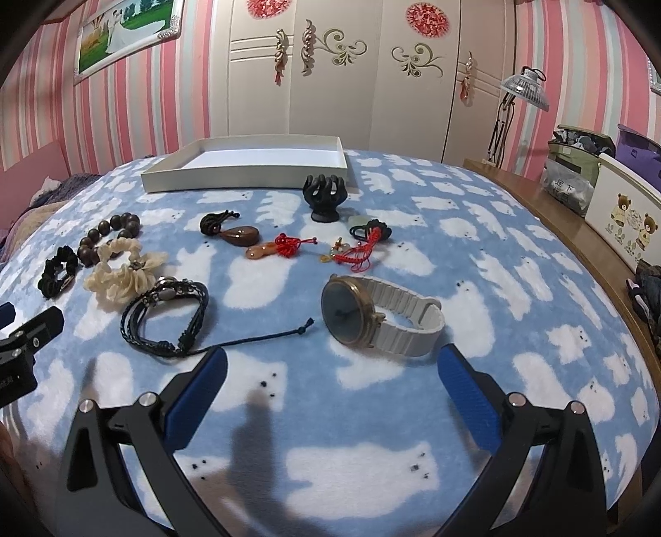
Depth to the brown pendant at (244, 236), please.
About 227 millimetres.
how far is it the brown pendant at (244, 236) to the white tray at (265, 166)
About 141 millimetres.
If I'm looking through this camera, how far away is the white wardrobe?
About 957 millimetres.
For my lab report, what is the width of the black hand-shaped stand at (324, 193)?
About 46 millimetres.
